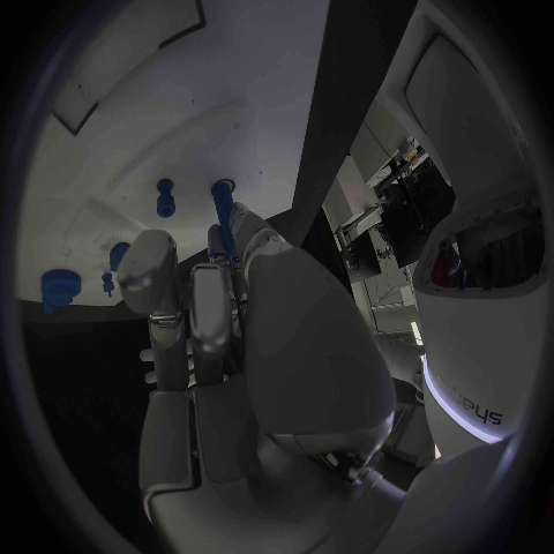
Q: From this vantage point, how far off is the spot at (137, 230), in inches?
A: 4.5
Q: From this vantage point, how far off is the spot at (365, 174), in inches?
A: 29.8
Q: From this vantage point, how far off is the spot at (203, 134), in inches?
A: 3.1
Q: From this vantage point, how far off is the slim blue peg @ (222, 215), in inches?
A: 5.1
Q: From this vantage point, how far off is the spot at (182, 137), in inches?
A: 2.9
Q: From this vantage point, how far off is the spot at (192, 246), in inches?
A: 7.9
Q: camera to the spot at (338, 255) longer than camera to the spot at (308, 143)? True or false?
A: True
